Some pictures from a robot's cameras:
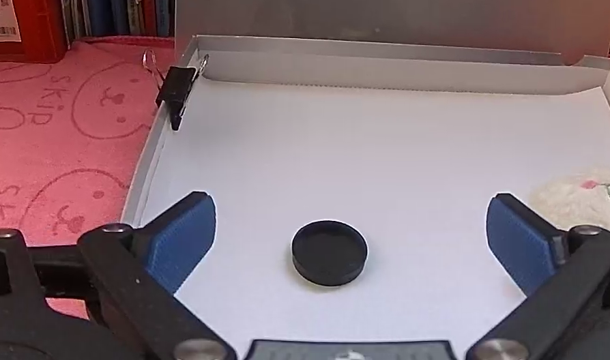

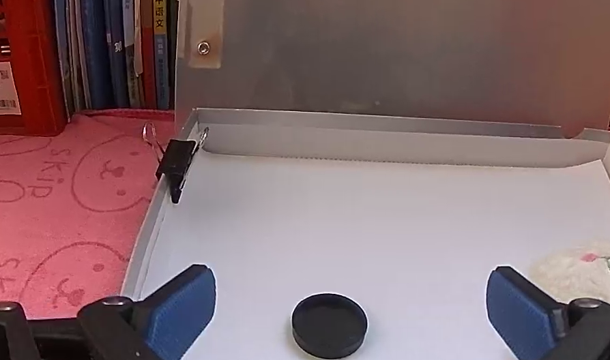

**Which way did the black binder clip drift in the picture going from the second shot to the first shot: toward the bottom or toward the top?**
Toward the top.

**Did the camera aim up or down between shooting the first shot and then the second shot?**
Up.

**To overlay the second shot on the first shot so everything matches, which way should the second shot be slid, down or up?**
Up.

